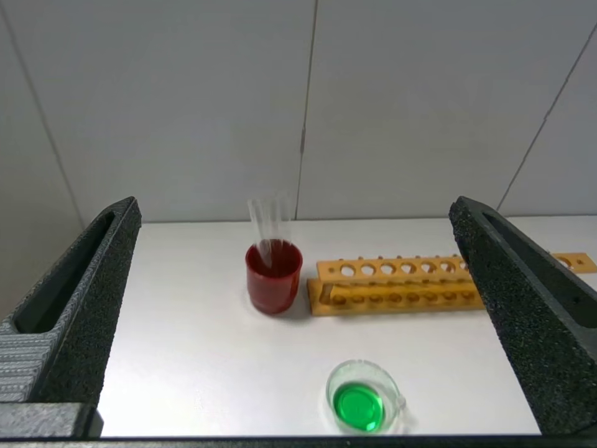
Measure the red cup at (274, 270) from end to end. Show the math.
Actual size: about 10.9 cm
Endpoints: (272, 240), (278, 313)
Apparent size = sqrt((278 - 272)^2 + (313 - 240)^2) = 73 px
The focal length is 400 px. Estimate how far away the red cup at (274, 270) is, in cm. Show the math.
Distance = focal length * actual size / apparent size = 400 * 10.9 / 73 = 59.7 cm
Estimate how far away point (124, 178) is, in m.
0.70
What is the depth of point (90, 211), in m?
0.74
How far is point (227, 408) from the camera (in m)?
0.51
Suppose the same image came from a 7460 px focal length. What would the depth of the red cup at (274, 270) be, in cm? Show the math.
Distance = focal length * actual size / apparent size = 7460 * 10.9 / 73 = 1113.9 cm
